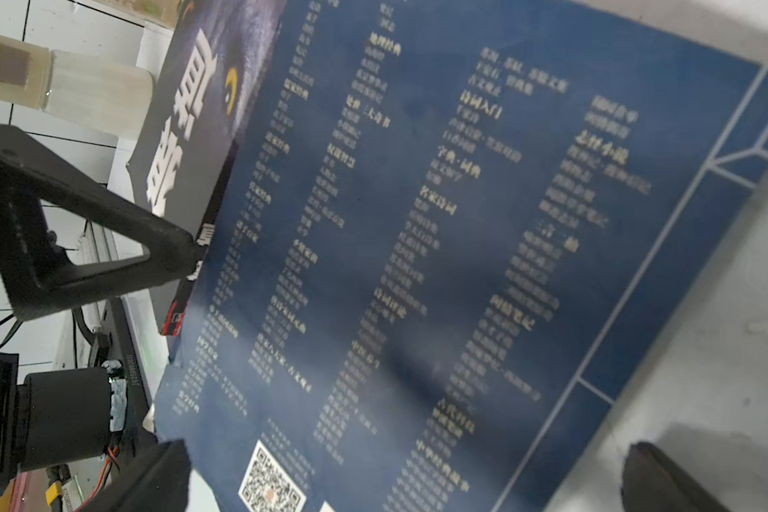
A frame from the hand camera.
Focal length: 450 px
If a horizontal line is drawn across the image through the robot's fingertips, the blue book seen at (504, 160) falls above it.
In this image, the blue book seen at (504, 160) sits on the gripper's right.
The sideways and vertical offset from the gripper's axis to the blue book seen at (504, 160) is 2.3 cm right and 5.1 cm up.
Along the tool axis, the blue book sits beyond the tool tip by 3.7 cm.
